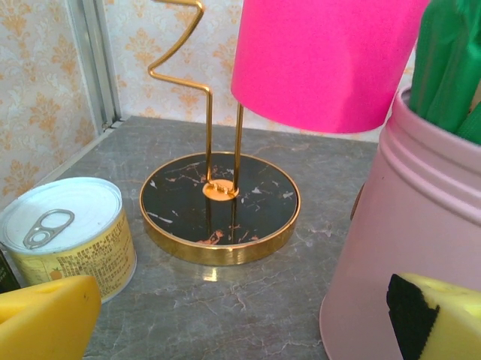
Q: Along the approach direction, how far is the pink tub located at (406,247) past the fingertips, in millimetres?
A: Along the tool axis, the pink tub located at (406,247) sits beyond the tool tip by 25 mm.
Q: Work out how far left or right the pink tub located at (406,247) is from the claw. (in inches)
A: The horizontal offset in the image from the tool tip to the pink tub located at (406,247) is 2.6 in to the right.
